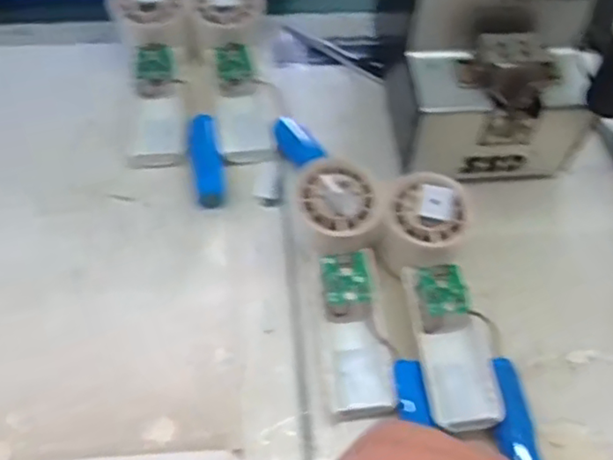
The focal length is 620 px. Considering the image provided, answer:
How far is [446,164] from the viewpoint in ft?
1.45

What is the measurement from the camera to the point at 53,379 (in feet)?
1.27

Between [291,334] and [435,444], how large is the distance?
15.4 cm

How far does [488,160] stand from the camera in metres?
0.44

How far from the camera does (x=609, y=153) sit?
1.563 ft

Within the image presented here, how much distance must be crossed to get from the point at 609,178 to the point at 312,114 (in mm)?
242

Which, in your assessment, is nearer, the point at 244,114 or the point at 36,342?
the point at 36,342

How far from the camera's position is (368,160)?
1.641 feet

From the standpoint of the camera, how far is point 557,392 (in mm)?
376

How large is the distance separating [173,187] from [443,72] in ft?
0.68

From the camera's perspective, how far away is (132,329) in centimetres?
40.5

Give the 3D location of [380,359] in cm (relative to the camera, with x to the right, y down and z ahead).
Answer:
(4.5, 7.8, 36.9)

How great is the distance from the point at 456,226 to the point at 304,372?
0.13 metres

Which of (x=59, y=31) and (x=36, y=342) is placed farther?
(x=59, y=31)

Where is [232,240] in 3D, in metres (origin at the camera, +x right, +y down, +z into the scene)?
(-0.051, 0.007, 0.436)

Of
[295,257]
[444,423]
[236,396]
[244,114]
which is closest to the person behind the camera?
[444,423]

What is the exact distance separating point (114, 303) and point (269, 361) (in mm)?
110

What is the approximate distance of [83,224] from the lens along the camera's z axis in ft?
1.46

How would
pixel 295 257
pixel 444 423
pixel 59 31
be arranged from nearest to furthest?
pixel 444 423 → pixel 295 257 → pixel 59 31

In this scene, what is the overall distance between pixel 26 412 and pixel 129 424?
60 mm

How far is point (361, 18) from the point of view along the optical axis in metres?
0.55

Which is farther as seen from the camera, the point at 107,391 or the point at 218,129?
the point at 218,129

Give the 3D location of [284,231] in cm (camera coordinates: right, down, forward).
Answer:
(-1.4, 0.1, 43.9)
